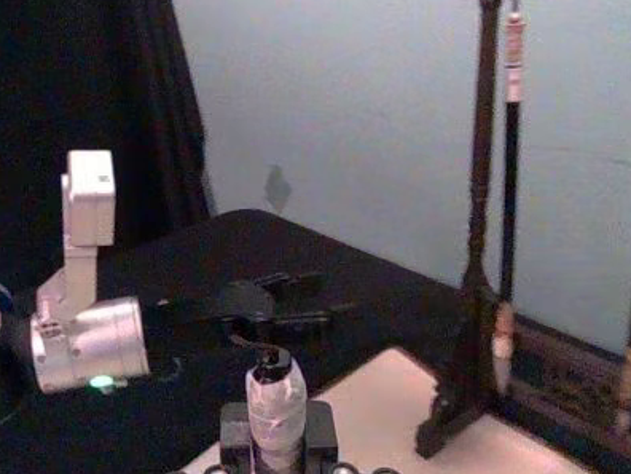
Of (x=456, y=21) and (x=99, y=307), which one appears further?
(x=456, y=21)

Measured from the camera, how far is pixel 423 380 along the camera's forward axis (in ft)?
1.867

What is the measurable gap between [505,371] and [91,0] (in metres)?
0.792

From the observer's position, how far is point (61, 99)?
2.998ft

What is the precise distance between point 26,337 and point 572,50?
1.548 feet

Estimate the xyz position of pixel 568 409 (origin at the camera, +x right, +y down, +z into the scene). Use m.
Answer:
(0.168, 0.115, 0.443)

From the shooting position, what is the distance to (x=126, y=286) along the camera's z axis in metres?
0.800

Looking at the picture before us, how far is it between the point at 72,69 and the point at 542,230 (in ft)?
2.297

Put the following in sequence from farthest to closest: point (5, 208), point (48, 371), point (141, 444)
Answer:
point (5, 208)
point (141, 444)
point (48, 371)

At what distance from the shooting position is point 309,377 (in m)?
0.588

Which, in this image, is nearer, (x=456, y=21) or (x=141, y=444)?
(x=141, y=444)

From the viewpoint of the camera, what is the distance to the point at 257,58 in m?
0.853

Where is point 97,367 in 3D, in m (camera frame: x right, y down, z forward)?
(-0.147, 0.088, 0.411)

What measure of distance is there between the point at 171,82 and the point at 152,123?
2.91 inches

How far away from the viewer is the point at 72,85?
920 millimetres

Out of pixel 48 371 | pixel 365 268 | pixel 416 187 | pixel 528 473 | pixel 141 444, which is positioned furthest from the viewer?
pixel 365 268

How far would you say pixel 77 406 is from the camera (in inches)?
22.88

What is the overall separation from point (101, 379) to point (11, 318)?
2.88 inches

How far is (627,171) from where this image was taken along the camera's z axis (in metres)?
0.532

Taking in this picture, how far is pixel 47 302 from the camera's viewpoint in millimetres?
390

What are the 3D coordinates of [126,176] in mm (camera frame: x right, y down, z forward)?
(-314, -101, 1016)

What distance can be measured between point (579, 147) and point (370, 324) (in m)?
0.257

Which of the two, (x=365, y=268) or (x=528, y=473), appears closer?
(x=528, y=473)
